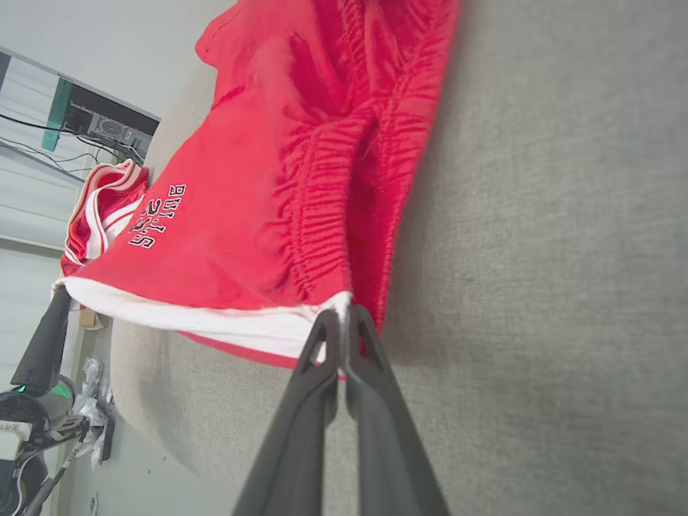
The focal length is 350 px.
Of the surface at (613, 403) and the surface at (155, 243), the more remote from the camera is the surface at (155, 243).
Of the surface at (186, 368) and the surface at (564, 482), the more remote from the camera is the surface at (186, 368).
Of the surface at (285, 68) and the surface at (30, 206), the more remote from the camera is the surface at (30, 206).
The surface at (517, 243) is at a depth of 106 mm.
